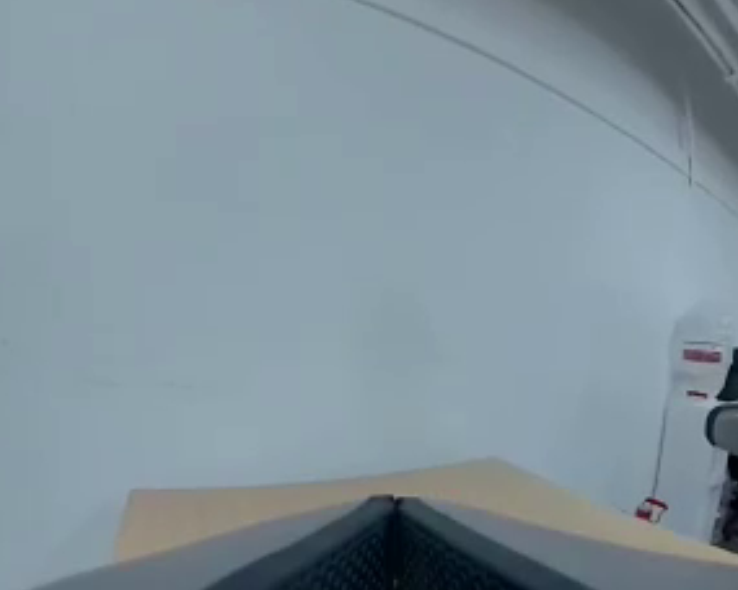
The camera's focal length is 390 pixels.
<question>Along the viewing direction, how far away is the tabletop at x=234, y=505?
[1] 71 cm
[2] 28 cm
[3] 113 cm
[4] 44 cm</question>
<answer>[1] 71 cm</answer>
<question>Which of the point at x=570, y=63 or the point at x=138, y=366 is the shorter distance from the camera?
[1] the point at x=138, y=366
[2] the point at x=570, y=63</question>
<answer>[1] the point at x=138, y=366</answer>
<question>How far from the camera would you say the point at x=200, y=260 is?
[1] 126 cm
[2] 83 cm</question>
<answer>[2] 83 cm</answer>
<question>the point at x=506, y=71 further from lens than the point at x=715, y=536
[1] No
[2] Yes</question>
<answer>[1] No</answer>
